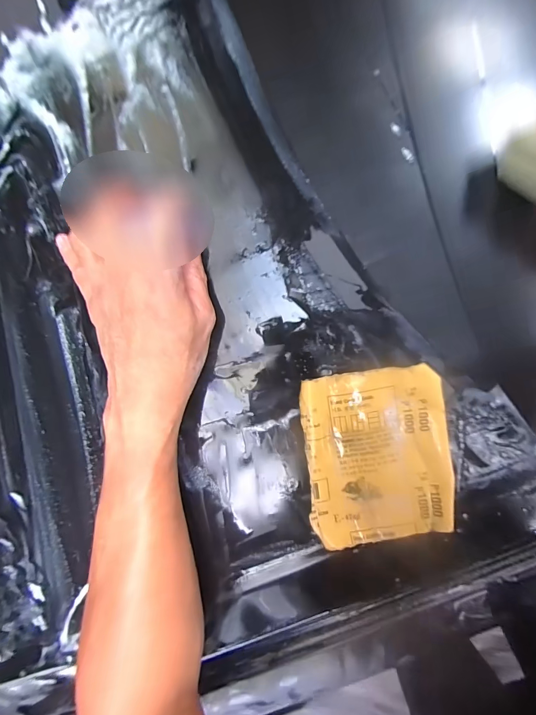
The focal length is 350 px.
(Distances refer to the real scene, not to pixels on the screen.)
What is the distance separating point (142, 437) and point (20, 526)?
0.564 ft

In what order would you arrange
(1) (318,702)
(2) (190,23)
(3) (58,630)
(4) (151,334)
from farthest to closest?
(1) (318,702), (3) (58,630), (2) (190,23), (4) (151,334)

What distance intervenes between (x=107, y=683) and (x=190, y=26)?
1.604ft

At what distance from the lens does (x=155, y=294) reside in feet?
0.73

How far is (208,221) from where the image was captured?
0.27 metres

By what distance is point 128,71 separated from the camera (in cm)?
28.3

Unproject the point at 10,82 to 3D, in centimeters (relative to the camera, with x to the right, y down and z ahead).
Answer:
(-21.2, -22.6, 29.0)

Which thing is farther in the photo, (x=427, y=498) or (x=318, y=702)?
(x=318, y=702)

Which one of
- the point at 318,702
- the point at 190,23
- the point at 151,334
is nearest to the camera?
the point at 151,334

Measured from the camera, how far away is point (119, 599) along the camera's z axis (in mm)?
245

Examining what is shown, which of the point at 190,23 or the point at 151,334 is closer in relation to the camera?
the point at 151,334

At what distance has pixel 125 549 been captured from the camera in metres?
0.24

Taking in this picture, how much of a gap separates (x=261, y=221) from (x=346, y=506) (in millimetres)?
241

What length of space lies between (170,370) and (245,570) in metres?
0.19

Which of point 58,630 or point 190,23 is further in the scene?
point 58,630

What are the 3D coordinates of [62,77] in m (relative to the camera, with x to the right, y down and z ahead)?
(-0.167, -0.228, 0.286)

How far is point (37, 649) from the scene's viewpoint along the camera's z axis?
316 mm

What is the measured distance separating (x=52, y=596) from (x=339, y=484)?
0.27 meters

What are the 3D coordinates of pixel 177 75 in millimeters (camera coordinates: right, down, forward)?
(-72, -225, 281)

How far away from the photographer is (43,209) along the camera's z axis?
290 mm

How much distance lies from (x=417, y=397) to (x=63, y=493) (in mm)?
303

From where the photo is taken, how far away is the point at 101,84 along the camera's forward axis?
0.928 feet

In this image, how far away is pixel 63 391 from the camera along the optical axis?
29.6cm
